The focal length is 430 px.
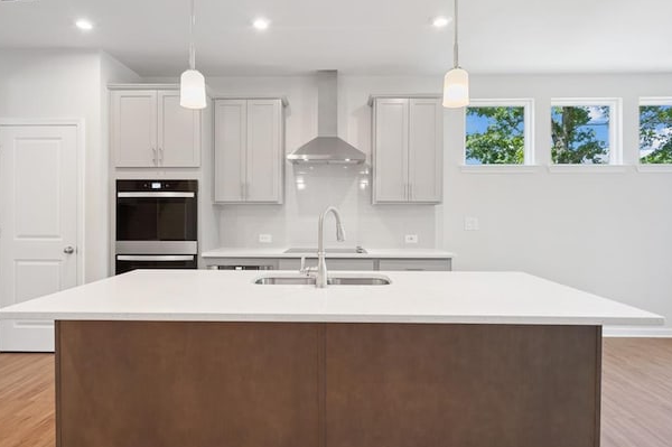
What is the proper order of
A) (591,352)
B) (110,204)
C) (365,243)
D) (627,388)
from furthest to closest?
(365,243) > (110,204) > (627,388) > (591,352)

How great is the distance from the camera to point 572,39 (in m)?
3.56

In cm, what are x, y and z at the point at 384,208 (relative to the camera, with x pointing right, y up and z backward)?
(50, 15, -447)

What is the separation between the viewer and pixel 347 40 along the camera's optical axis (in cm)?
354

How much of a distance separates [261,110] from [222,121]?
389mm

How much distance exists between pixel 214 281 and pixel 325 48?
7.94ft

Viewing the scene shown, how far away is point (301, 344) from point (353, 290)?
396 mm

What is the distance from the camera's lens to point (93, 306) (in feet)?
5.23

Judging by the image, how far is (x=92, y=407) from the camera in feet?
5.38

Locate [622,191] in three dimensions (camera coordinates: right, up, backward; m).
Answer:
(2.93, 0.33, -4.51)

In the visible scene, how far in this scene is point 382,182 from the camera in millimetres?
4162

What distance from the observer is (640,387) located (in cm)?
320

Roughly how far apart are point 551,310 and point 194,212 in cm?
303

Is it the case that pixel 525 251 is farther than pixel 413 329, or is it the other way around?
pixel 525 251

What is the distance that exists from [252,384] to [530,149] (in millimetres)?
3989

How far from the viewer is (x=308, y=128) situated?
14.6ft

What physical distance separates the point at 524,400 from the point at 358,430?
63 centimetres

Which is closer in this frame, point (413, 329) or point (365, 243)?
point (413, 329)

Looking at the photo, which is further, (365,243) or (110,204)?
(365,243)

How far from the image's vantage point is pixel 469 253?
4510 mm

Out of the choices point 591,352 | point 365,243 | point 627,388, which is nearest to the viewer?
point 591,352

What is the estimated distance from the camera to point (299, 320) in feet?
5.01

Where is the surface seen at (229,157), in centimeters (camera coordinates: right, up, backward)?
(-102, 63, -412)
